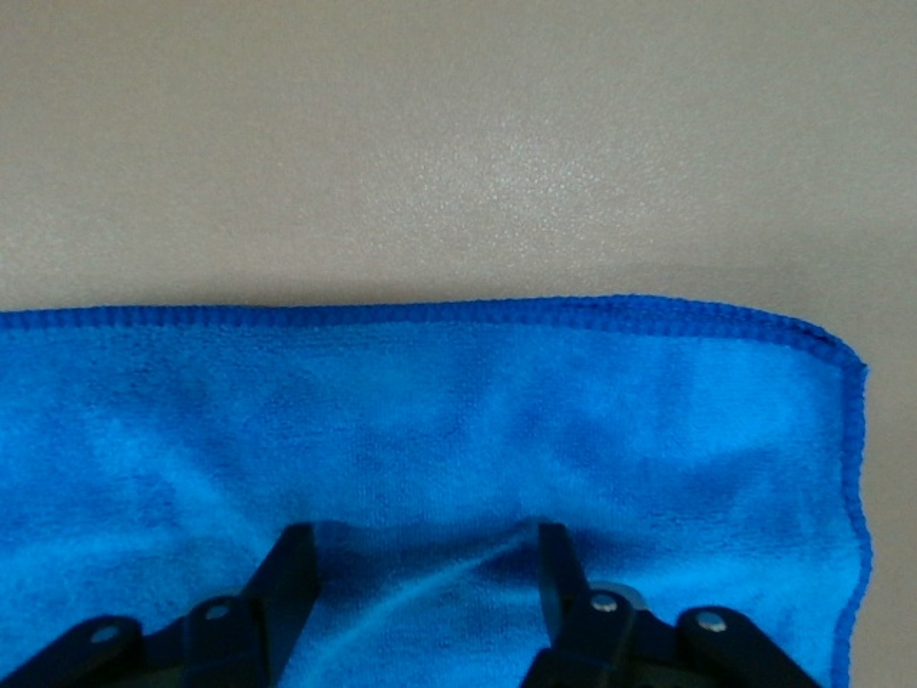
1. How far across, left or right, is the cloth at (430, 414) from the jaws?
Right: 0.2cm
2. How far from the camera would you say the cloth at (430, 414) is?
~14.8cm
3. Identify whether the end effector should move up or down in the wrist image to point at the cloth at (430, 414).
Up
